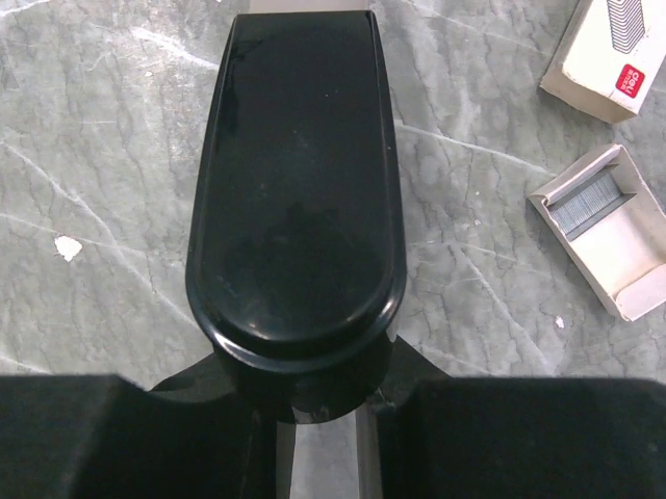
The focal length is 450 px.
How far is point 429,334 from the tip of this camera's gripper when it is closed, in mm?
42

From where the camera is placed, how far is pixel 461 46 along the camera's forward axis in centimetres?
15.8

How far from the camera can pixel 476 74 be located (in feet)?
0.519

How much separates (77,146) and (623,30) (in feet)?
0.618

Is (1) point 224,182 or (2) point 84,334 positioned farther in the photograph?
(2) point 84,334

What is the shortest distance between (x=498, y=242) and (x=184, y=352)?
12.2cm

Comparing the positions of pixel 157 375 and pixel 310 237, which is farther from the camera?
pixel 157 375

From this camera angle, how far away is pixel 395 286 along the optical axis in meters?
0.064

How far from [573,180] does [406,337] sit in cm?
7.8

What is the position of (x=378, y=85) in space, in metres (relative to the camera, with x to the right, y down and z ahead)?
(0.007, -0.027, 0.074)

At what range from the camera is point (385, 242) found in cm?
6.5

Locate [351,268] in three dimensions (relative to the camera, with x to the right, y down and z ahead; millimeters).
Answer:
(3, 3, 63)

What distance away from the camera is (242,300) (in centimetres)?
6.3

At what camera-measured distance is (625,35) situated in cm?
13.9

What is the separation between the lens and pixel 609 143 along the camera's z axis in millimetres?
159

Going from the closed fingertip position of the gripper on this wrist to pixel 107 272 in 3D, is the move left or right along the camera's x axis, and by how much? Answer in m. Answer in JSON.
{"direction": "left", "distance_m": 0.080}

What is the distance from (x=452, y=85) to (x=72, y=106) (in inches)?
5.35

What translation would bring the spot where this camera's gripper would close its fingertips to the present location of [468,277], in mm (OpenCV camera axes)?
(51, -8, 14)

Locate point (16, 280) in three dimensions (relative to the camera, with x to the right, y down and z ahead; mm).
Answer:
(-116, 11, 167)

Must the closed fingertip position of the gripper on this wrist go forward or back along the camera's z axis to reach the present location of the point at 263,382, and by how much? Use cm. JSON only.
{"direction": "back", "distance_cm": 8.7}

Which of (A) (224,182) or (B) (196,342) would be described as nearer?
(A) (224,182)

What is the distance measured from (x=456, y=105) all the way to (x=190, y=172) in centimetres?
9.8

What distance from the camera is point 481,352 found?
0.165 meters

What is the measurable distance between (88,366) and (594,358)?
0.187m

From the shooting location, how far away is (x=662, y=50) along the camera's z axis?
0.140m
